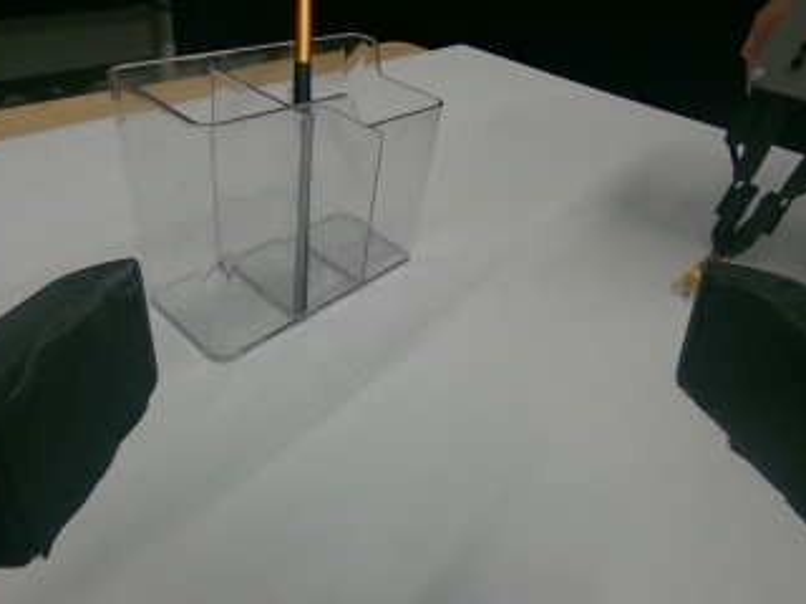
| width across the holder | 129 millimeters |
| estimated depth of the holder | 195 millimeters |
